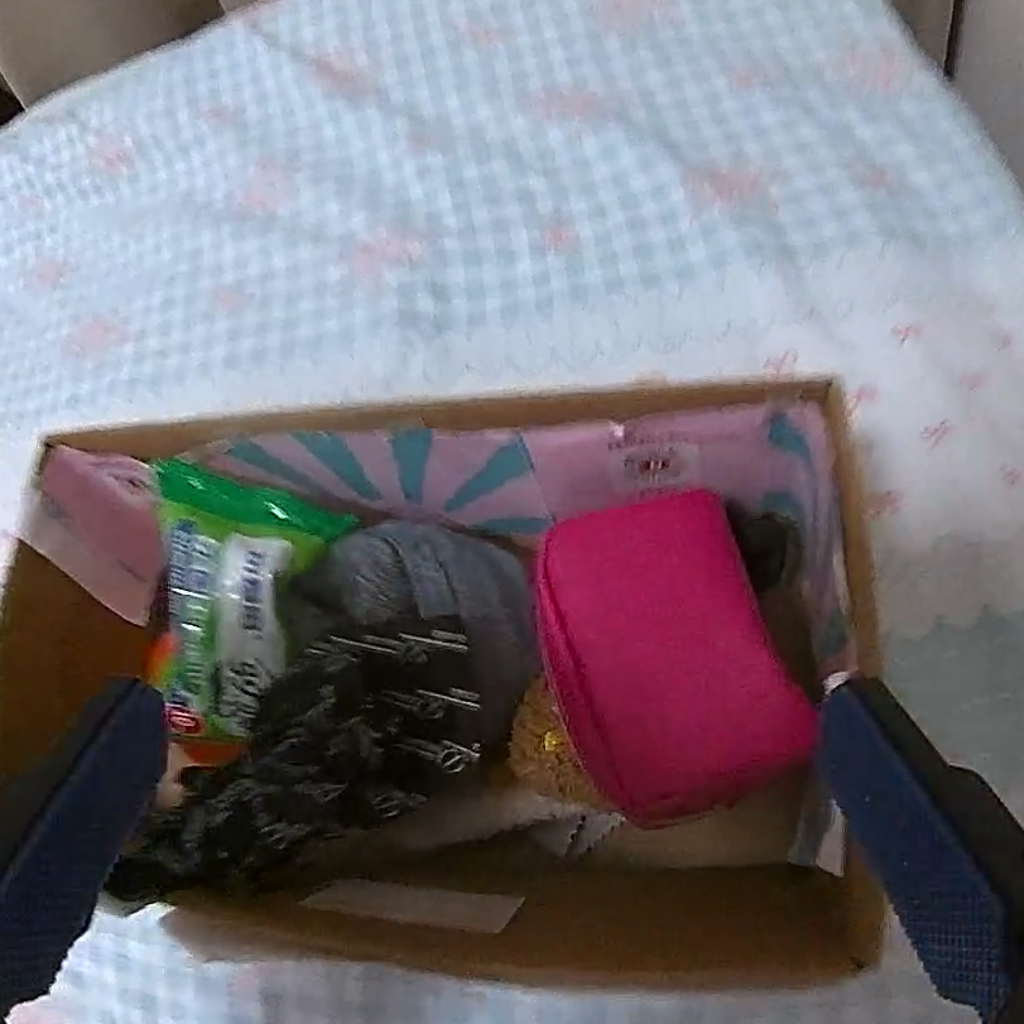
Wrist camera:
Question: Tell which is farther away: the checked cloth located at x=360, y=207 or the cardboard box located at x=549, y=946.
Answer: the checked cloth

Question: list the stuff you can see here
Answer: open box, bright pink case, green packet, grey bundle, black patterned fabric, checked cloth, gripper jaws

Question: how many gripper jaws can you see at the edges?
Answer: there are two gripper jaws.

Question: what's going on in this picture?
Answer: a gripper is positioned over an open cardboard box of assorted items sitting on a pale blue and white checked cloth.

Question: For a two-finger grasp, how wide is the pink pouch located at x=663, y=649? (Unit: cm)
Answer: 6.4 cm

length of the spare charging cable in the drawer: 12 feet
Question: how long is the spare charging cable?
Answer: the spare charging cable is 12 feet long.

